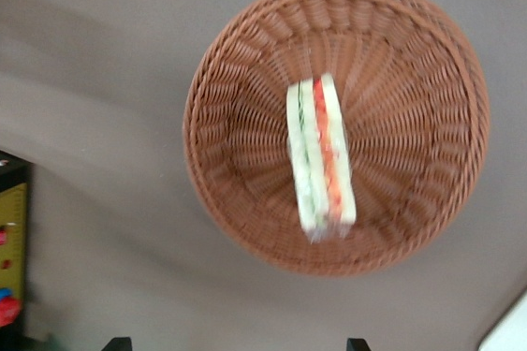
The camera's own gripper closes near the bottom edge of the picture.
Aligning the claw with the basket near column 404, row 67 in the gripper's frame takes fifteen centimetres to the right and seventeen centimetres up.
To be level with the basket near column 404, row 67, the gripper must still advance twenty-three centimetres.
